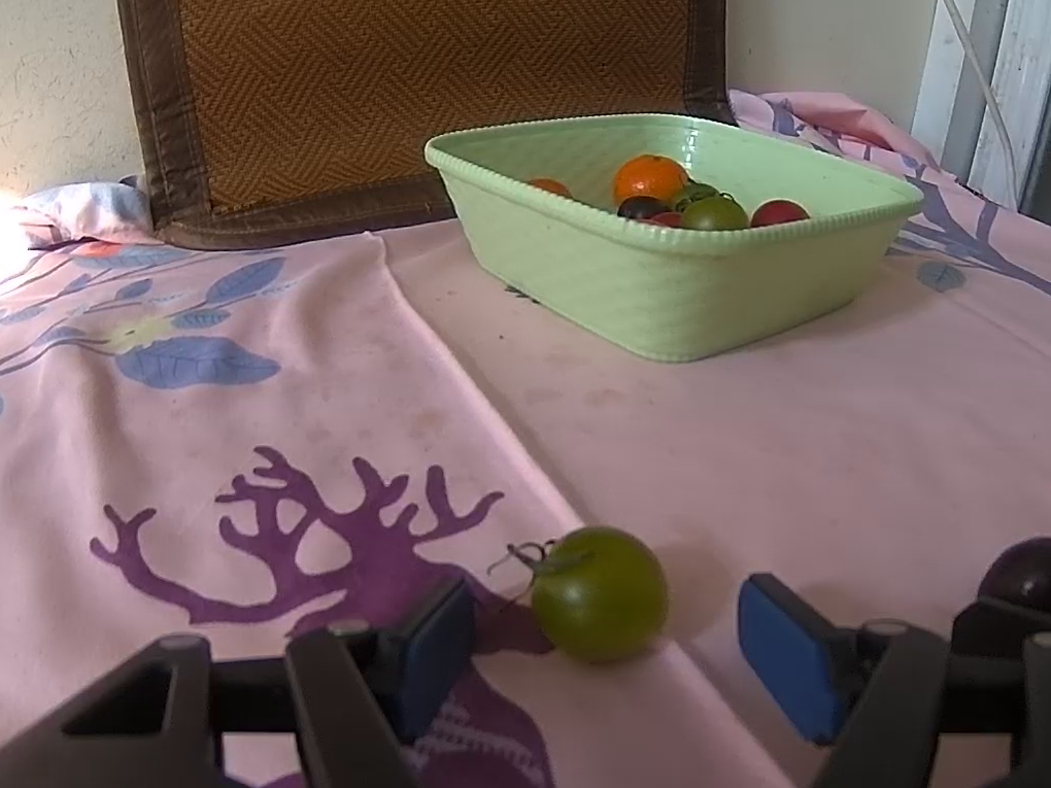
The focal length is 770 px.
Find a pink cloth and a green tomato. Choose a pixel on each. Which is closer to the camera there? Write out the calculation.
Pink cloth: at (103, 450), depth: about 18.9 cm
Green tomato: at (601, 585), depth: about 14.4 cm
Comparison: 14.4 < 18.9
Closer to the camera: green tomato
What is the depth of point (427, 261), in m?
0.315
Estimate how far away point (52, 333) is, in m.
0.242
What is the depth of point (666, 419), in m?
0.229
